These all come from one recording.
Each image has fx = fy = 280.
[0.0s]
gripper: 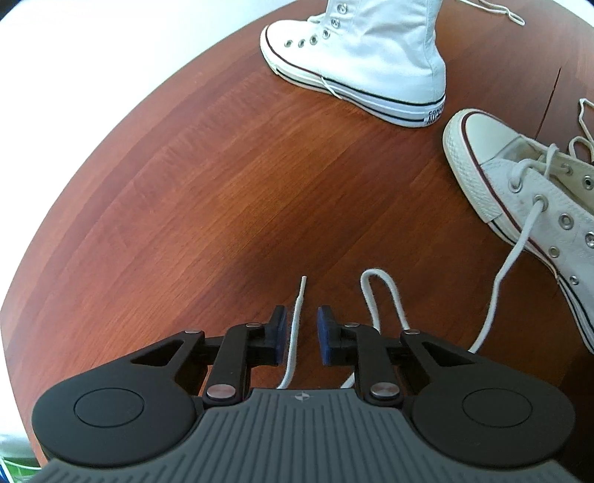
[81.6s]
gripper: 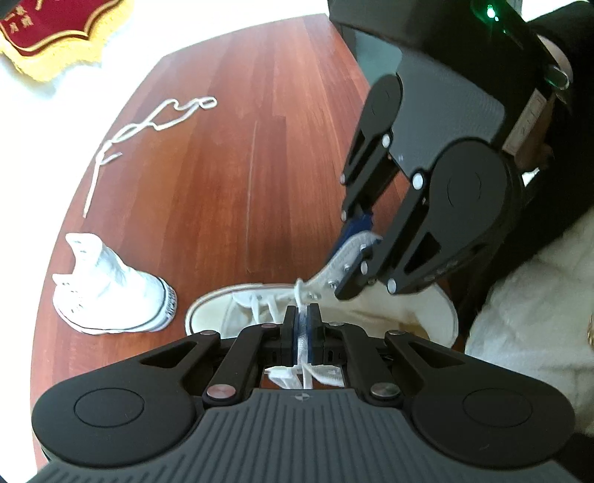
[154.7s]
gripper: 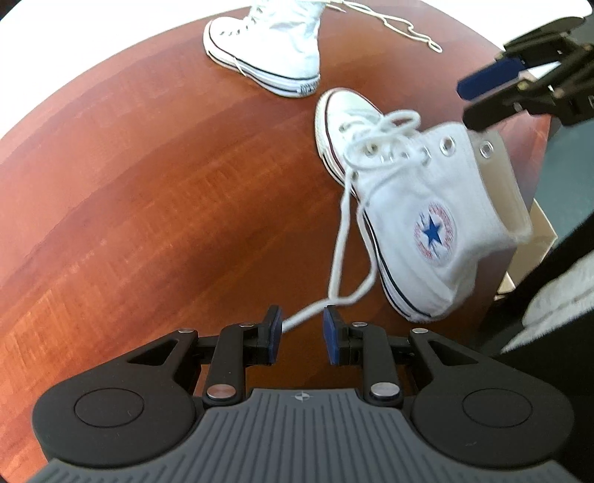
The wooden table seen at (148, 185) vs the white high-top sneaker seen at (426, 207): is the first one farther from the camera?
yes

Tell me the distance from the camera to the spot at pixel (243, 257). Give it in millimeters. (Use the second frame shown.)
It's 332 mm away.

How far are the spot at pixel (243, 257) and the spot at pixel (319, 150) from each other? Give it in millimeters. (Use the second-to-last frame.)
approx 196 mm

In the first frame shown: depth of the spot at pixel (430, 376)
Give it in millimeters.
61 mm.

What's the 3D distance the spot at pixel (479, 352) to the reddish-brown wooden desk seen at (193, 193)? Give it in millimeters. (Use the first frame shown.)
Best guess: 263 mm.

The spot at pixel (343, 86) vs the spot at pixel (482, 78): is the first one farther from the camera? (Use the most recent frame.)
yes

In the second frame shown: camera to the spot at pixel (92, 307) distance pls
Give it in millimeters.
258 mm or so.

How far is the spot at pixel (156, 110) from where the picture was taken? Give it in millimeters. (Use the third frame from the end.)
About 311 mm.

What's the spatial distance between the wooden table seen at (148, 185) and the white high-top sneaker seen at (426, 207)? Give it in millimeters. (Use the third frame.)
They're about 244 mm apart.

